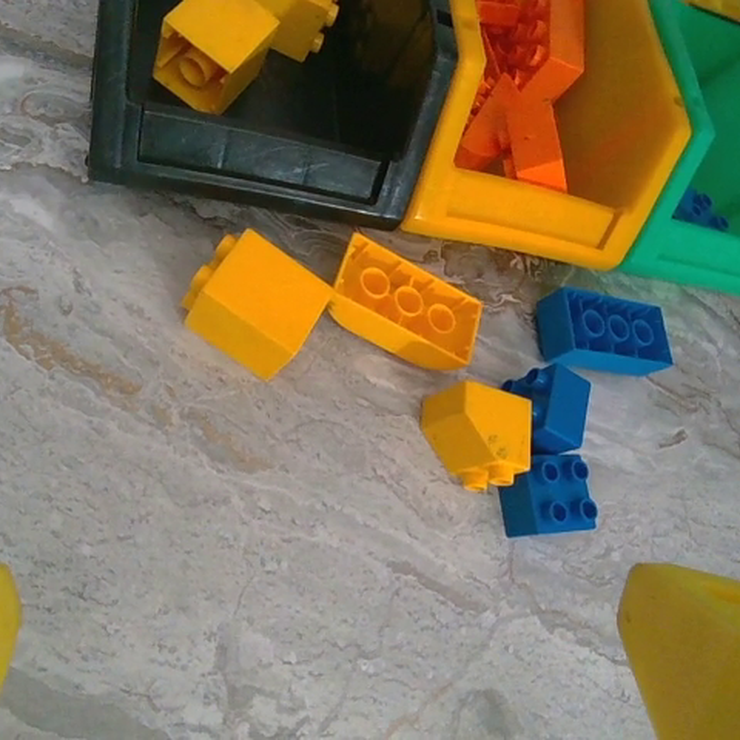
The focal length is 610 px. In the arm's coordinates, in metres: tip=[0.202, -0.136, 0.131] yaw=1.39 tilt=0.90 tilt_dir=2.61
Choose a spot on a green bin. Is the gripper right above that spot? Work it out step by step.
Green bin: at (719, 255)
Going straight down, the gripper lands at: (169, 606)
Offset right in the image: about 0.254 m
Offset up in the image: about 0.167 m
Image right, in the arm's axes = (cos(yaw), sin(yaw)) = (cos(1.39), sin(1.39)) = (0.180, 0.984)
Image up, in the arm's axes = (-sin(yaw), cos(yaw)) = (-0.984, 0.180)
Move = offset right * image right + offset up * image up = 0.254 * (0.180, 0.984) + 0.167 * (-0.984, 0.180) = (-0.119, 0.280) m
Target = tip + move = (0.202, -0.136) + (-0.119, 0.280) = (0.083, 0.144) m
Distance to move = sqrt((-0.119)^2 + 0.280^2) = 0.304 m
Lined up (within 0.02 m)? 0.304 >= 0.02, so no
